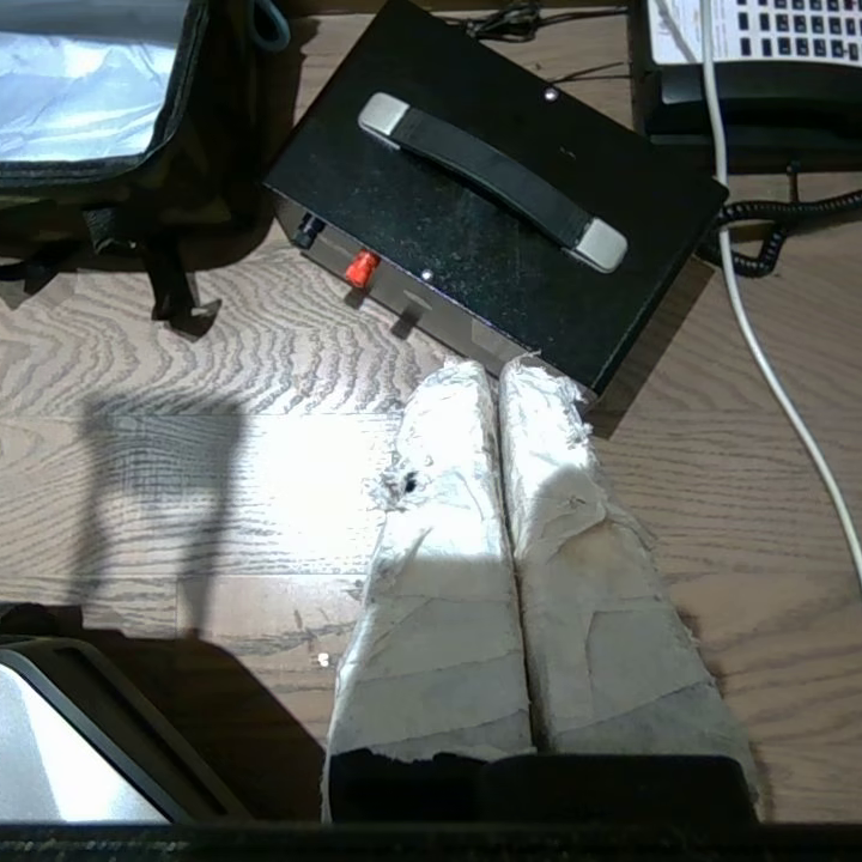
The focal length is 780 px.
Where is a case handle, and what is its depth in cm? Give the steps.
Position in the image: (393, 121)
Endpoints: (368, 101), (623, 255)
Size in the image = sqrt((623 - 368)^2 + (255 - 101)^2) = 298 px
True size ≈ 19.9 cm
Distance from the camera = focal length * true size / size in the image = 780 * 19.9 / 298 = 52.1 cm
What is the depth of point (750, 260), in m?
0.64
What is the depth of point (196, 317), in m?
0.66
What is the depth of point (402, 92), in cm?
52.4
